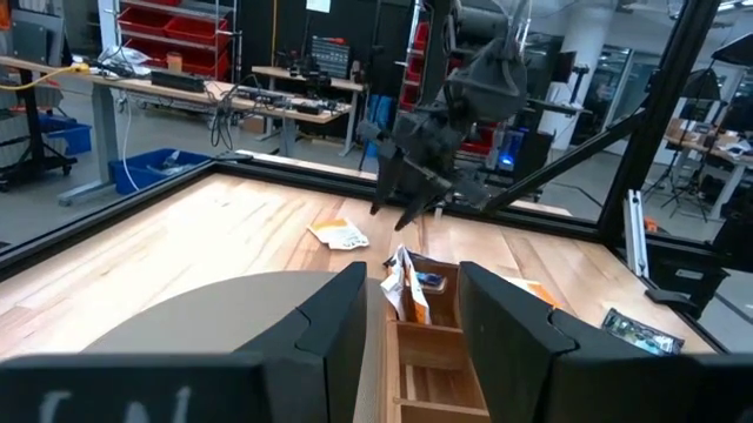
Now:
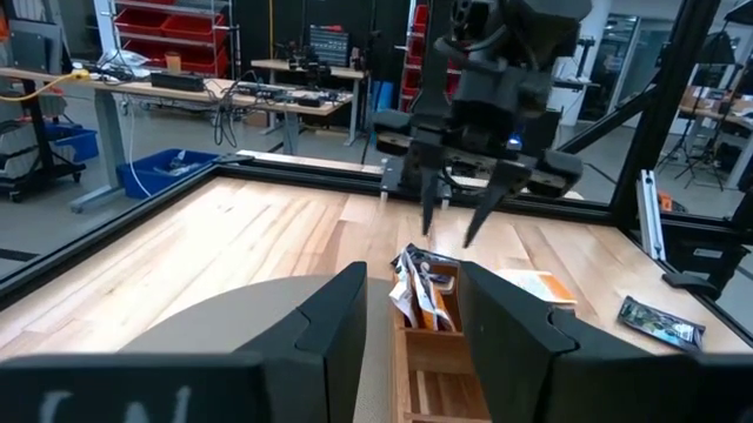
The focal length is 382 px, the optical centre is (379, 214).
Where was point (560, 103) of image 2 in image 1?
[553, 127]
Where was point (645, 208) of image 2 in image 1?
[631, 226]
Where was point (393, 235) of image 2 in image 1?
[386, 238]
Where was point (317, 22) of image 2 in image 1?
[319, 34]
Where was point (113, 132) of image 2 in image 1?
[108, 128]
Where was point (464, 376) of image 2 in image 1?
[452, 371]
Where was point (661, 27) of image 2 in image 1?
[653, 61]
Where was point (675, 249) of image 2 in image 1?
[659, 268]
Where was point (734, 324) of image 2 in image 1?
[712, 341]
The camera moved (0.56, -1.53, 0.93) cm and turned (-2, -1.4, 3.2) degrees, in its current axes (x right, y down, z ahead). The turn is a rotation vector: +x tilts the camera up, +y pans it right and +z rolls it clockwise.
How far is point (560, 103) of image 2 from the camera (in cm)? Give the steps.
Same point in image 1: (553, 127)
Lens distortion: small
Corrected for the turn = (553, 127) rotated by (2, 1.4, -3.2) degrees = (560, 102)
Parallax in y = 102 - 103 = -1 px, too small to triangulate
Depth ≈ 358.1 cm
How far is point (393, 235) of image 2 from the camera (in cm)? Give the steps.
Same point in image 1: (386, 238)
Lens distortion: small
Corrected for the turn = (386, 238) rotated by (2, 1.4, -3.2) degrees = (396, 224)
Parallax in y = 224 - 235 = -11 px
Pixels from centre = 224 - 214 = 10 px
Depth = (focal length × move down - pixels from centre × move ahead) / parallax = (382 × (-1.53) - 10 × 0.93) / (-11) = (-584.46 - 9.3) / (-11) = -593.76 / (-11) = 54.0 cm
